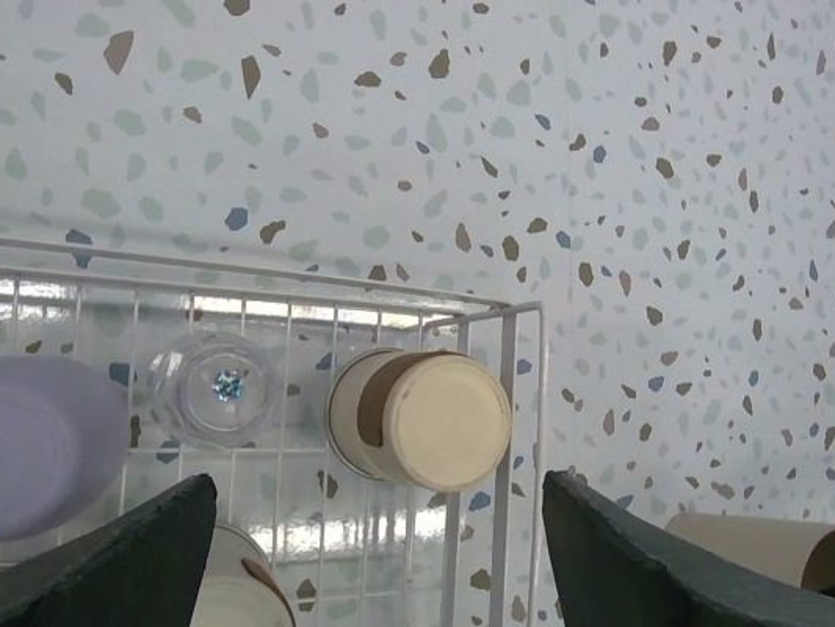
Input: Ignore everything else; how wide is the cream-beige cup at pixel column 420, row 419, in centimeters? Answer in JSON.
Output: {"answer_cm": 6}
